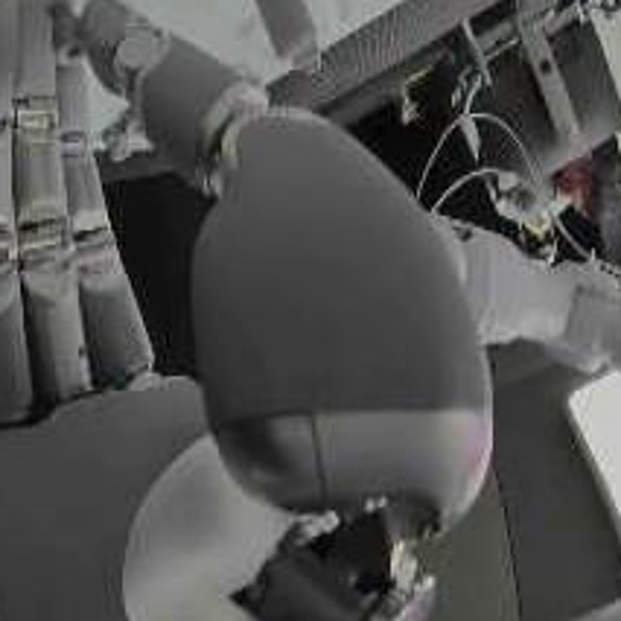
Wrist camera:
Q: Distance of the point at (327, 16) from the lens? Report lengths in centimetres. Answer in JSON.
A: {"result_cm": 26.3}
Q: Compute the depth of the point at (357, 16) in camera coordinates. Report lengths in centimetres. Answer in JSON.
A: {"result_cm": 29.8}
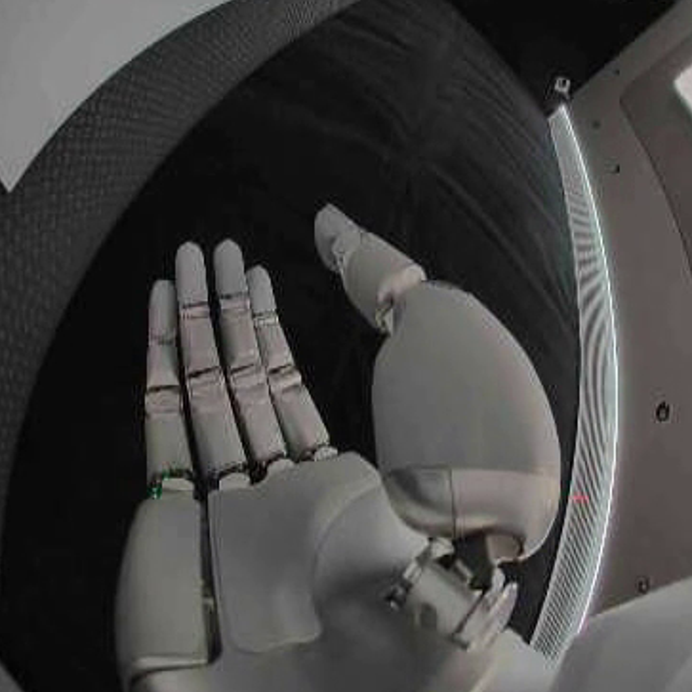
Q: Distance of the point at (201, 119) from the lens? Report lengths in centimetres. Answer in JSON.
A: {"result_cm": 23.2}
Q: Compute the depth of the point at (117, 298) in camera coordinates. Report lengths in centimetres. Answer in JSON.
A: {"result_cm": 19.3}
